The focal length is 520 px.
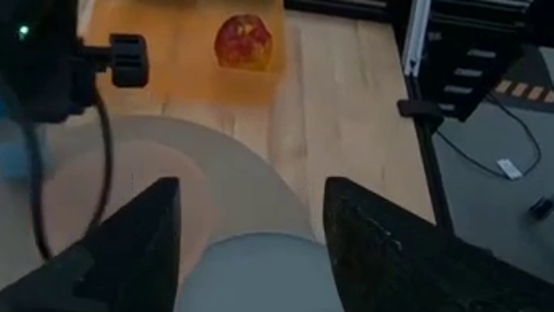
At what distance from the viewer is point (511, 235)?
66.80 inches

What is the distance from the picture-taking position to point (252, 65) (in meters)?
0.642

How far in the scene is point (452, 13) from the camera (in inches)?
34.02

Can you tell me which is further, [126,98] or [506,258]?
[506,258]

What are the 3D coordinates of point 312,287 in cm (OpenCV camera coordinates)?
(3.4, 13.2, 55.0)

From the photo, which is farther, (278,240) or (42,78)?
(278,240)

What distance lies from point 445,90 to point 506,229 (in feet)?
3.018

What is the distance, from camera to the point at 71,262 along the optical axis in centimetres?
6.7

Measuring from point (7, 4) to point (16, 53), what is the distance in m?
0.039

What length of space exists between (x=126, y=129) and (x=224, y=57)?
15.1 cm

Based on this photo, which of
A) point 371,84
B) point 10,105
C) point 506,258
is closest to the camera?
point 10,105

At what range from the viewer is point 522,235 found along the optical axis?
1.706 metres

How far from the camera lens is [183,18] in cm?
73.6

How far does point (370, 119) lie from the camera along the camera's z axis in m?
0.715

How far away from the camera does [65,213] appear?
53.5 centimetres

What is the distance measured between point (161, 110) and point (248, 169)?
136 millimetres

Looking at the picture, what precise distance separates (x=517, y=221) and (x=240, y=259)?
4.673ft

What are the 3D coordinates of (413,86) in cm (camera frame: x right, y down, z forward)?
(19.3, -10.2, 76.9)

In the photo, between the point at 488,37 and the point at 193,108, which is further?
the point at 488,37

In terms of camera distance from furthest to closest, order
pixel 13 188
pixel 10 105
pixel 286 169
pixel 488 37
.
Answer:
pixel 488 37, pixel 286 169, pixel 13 188, pixel 10 105

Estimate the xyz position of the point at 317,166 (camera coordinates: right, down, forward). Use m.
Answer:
(0.047, 0.012, 0.650)

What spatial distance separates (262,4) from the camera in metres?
0.729

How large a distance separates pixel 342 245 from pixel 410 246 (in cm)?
2.2
